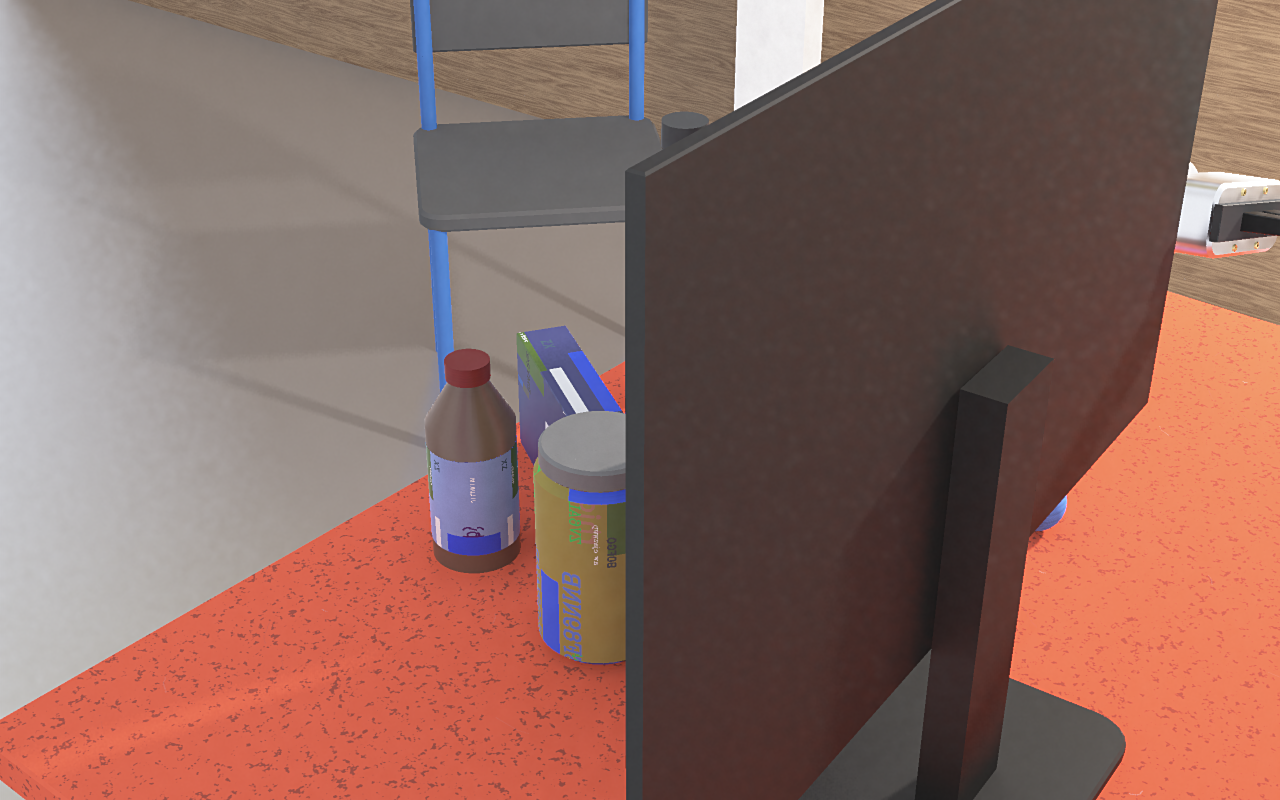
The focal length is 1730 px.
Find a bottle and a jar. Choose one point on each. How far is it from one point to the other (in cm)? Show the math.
Bottle: pixel (472, 469), depth ≈ 113.5 cm
Jar: pixel (582, 536), depth ≈ 103.8 cm
Gap across the image ≈ 8.4 cm
Depth gap = 113.5 - 103.8 = 9.7 cm
Straight-line distance = √(gap across the image² + depth gap²) = √(8.4² + 9.7²) = 12.8 cm
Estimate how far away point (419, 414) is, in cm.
315.3
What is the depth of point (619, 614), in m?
1.068
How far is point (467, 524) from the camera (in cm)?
115.7
